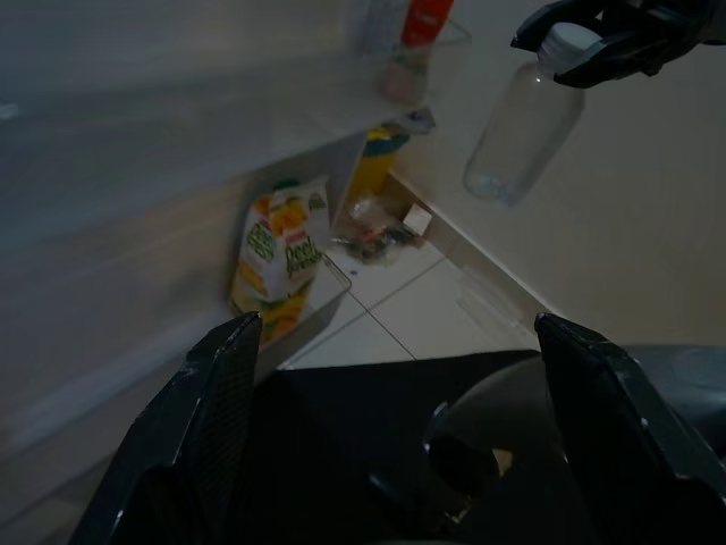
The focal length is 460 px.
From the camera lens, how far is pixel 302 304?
0.673 meters

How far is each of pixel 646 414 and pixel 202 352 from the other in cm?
7.7

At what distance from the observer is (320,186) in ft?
1.831

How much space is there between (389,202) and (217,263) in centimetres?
73.7

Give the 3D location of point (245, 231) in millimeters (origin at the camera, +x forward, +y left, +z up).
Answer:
(536, 139, 49)

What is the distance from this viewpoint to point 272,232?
0.525 meters

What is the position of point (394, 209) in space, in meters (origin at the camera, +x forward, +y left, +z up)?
(1.255, -0.083, 0.172)

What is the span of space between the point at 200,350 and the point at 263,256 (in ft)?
1.531

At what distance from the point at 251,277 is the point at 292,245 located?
0.074 metres

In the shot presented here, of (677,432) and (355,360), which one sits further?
(355,360)

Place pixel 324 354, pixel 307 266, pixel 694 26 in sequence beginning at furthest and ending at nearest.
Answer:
pixel 324 354 > pixel 307 266 > pixel 694 26

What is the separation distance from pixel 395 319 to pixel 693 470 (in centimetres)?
106.9

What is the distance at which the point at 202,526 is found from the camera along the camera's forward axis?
7.0 centimetres

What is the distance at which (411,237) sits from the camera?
1290mm

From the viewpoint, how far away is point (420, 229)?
1.274 metres

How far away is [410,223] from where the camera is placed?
1259mm

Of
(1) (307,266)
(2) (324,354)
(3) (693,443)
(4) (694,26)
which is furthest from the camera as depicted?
(2) (324,354)

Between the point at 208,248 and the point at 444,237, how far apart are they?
88.7 cm

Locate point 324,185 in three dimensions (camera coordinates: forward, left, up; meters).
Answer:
(0.568, 0.048, 0.108)

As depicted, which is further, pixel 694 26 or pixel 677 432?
pixel 694 26

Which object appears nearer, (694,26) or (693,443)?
(693,443)

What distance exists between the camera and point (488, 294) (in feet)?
4.255

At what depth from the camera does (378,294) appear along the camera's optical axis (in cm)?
116.0
